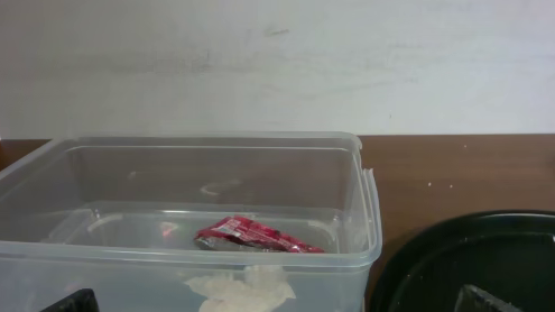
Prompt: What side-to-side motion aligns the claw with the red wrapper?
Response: 2.6 cm left

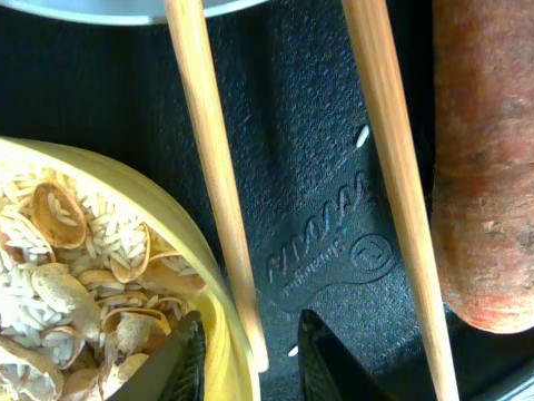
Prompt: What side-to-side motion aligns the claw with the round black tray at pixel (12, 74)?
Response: 6.7 cm left

